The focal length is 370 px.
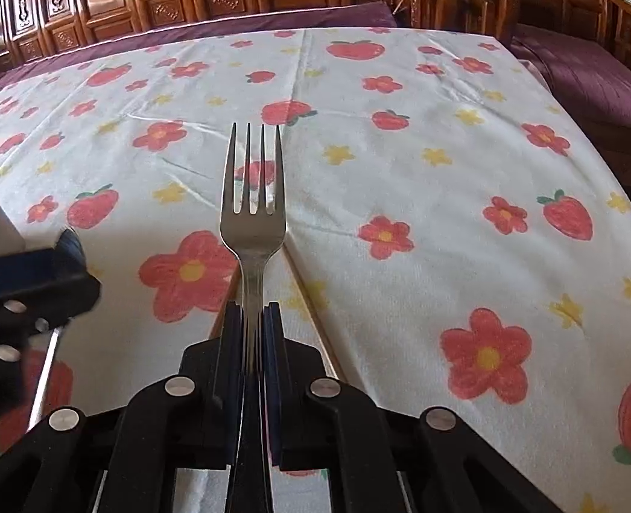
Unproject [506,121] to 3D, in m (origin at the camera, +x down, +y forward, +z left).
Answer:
(-0.127, 0.321, -0.198)

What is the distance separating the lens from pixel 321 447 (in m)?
0.071

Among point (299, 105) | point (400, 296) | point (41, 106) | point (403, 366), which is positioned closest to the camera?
point (403, 366)

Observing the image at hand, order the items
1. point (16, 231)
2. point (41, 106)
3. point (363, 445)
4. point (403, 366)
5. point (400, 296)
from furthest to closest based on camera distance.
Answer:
point (41, 106) → point (16, 231) → point (400, 296) → point (403, 366) → point (363, 445)

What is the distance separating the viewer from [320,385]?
0.084 metres

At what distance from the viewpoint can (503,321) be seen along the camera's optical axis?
192 millimetres

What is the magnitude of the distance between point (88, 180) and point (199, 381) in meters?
0.289

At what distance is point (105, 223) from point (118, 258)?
0.044 m

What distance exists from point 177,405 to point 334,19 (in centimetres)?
103.7

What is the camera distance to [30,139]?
362 millimetres

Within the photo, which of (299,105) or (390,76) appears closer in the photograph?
(299,105)

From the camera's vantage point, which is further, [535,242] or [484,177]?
[484,177]

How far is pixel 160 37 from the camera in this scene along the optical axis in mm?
924

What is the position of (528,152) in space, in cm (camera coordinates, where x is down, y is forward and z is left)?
(-8.6, 28.8, -19.7)

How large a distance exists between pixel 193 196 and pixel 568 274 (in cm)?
27.7

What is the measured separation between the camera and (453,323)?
19.4cm

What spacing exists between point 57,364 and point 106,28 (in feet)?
4.566

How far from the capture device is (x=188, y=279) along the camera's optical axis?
0.218m

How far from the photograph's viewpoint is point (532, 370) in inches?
6.74

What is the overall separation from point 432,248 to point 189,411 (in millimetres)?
187

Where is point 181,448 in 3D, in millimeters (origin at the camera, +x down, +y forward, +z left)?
(41, 66, 26)

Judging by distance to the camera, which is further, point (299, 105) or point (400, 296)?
point (299, 105)

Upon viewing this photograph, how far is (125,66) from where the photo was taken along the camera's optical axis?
485mm
